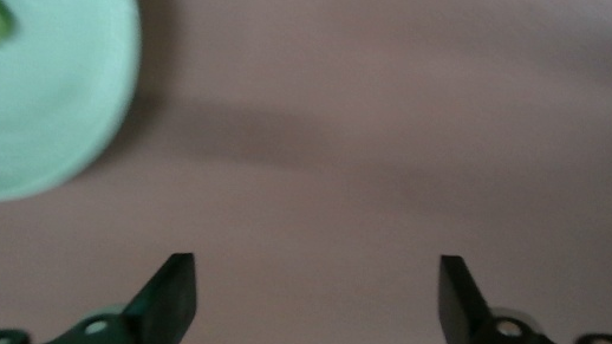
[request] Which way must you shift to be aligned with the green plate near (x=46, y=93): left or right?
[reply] Should be left.
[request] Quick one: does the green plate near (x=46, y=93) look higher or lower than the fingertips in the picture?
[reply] In the picture, the green plate near (x=46, y=93) appears higher than the fingertips.
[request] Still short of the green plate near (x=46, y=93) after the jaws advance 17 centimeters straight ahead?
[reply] no
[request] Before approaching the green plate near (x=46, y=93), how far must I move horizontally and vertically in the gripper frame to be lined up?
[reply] It's 15.1 centimeters left and 6.4 centimeters up in the gripper's frame.
